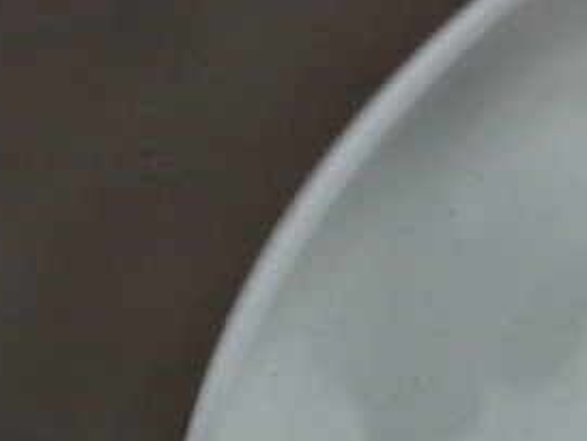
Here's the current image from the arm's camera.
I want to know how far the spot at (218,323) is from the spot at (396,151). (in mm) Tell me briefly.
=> Looks like 41 mm.
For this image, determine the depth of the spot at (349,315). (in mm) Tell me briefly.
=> The camera is 151 mm from the spot at (349,315).
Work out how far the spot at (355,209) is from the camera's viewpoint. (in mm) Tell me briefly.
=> About 146 mm.
